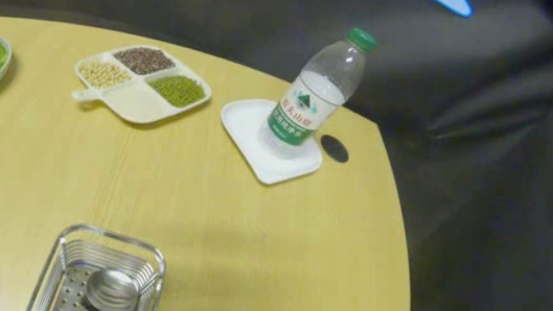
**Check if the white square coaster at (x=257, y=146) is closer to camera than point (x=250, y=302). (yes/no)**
no

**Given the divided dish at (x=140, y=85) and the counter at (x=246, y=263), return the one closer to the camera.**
the counter

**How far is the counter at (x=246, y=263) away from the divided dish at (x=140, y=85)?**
about 298 mm

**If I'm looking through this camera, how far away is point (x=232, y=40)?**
about 626 mm

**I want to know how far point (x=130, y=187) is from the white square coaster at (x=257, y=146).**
about 184 mm

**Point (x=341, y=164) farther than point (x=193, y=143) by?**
about 110 mm

